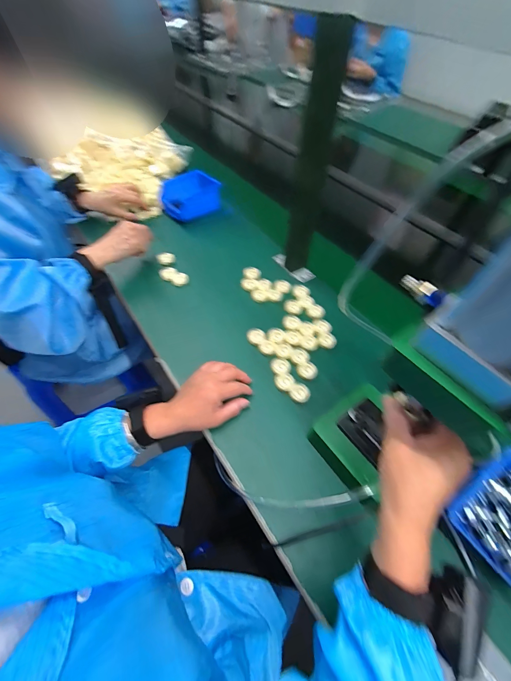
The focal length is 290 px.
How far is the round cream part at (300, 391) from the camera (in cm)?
48.9
